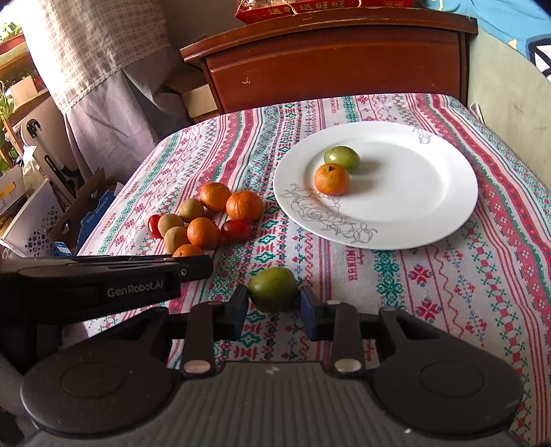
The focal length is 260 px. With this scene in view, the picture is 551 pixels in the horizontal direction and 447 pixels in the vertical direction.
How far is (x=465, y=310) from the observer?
126 mm

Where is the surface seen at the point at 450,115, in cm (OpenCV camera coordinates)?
(26.7, -17.4, 28.7)

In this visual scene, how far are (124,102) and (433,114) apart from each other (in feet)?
2.070

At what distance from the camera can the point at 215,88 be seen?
409mm

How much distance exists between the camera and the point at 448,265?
15.4 centimetres

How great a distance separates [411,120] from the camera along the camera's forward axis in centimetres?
30.0

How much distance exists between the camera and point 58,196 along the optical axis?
609mm

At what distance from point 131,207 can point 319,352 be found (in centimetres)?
31.1

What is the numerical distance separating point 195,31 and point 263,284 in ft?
2.908

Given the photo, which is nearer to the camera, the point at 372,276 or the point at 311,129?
the point at 372,276

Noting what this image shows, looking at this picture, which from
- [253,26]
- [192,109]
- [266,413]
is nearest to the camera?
[266,413]

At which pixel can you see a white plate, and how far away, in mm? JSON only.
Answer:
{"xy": [430, 206], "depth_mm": 191}

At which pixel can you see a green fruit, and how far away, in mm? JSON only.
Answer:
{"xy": [273, 289], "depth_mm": 137}

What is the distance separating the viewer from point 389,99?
33.8 cm

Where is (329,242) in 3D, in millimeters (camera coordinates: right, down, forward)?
(43, 8, 193)

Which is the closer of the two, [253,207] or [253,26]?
[253,207]

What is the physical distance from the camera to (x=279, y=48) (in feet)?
1.077

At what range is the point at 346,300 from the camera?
0.160 metres

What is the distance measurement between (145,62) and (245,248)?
575 mm
